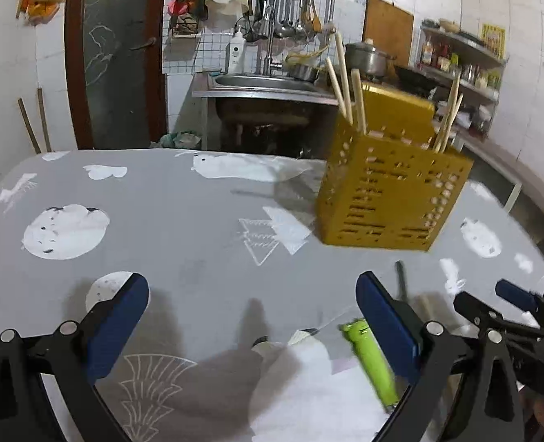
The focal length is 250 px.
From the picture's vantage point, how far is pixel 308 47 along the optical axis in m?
1.20

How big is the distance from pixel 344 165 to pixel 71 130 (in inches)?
67.84

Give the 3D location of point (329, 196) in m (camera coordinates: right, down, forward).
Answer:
(0.062, -0.026, 0.267)

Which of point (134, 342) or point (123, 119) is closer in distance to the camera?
point (134, 342)

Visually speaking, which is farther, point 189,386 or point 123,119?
point 123,119

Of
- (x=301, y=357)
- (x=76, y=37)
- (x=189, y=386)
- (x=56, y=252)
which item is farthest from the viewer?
(x=76, y=37)

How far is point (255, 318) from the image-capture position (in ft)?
0.63

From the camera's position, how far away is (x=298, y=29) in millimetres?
1077

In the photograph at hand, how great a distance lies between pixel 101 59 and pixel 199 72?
61.7cm

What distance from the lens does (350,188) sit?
0.23 meters

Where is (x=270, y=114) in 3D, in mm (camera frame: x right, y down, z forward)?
(-3, -434, 968)

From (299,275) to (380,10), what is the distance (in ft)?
5.89

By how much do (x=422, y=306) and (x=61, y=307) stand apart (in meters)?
0.34

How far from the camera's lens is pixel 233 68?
3.860 feet

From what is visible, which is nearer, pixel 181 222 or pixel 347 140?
pixel 347 140

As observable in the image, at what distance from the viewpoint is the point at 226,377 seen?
15.0cm

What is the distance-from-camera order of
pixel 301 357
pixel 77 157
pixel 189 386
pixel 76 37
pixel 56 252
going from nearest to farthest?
pixel 189 386
pixel 301 357
pixel 56 252
pixel 77 157
pixel 76 37

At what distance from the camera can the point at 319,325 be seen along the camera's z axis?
19.3cm

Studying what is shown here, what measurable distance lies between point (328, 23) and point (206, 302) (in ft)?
5.13

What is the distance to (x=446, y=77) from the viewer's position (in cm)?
129.4

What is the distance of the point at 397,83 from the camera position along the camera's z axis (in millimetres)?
1255

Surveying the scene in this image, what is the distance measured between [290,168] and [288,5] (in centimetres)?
125.9

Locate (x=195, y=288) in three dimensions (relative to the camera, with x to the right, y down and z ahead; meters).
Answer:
(-0.064, 0.058, 0.203)
